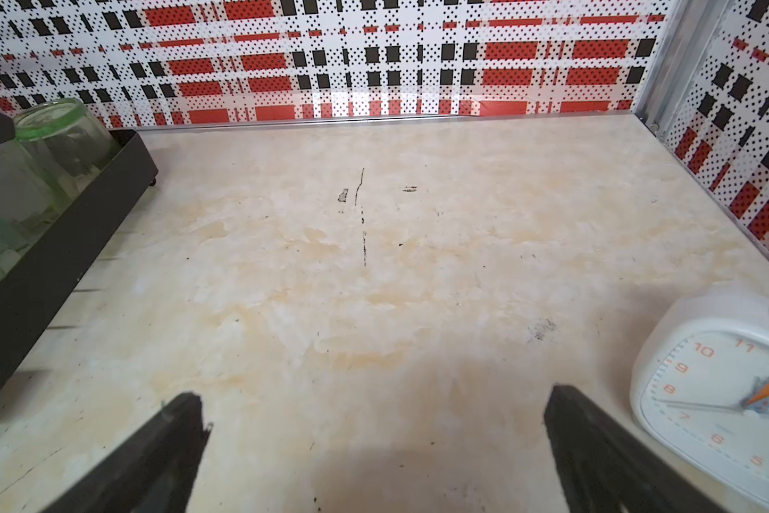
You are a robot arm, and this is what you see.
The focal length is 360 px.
The white square clock near [757, 383] is on the left or the right of the end effector? Tell me briefly.
Easy: right.
How far does the arm still need to advance before the fingertips are even with the white square clock near [757, 383]? Answer in a sentence.
That'd be 66 millimeters.
